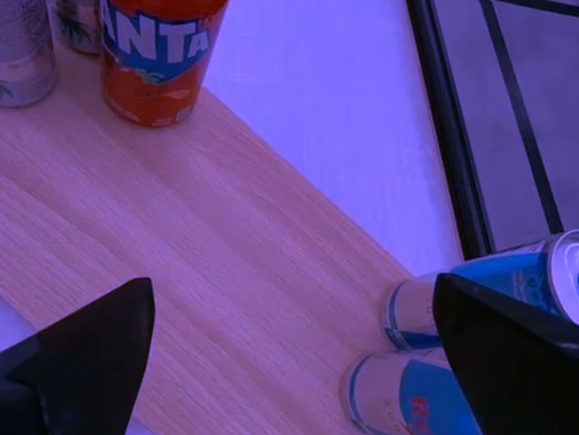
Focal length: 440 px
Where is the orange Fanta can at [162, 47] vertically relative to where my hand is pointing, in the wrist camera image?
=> In the gripper frame, the vertical correction needed to align with the orange Fanta can at [162, 47] is 6.4 cm up.
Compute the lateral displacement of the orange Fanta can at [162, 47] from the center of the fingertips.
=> With respect to the gripper tips, the lateral displacement of the orange Fanta can at [162, 47] is 5.6 cm to the left.
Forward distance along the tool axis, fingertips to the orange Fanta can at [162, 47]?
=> In the pointing direction, the distance still to close between the jaws and the orange Fanta can at [162, 47] is 14.8 cm.
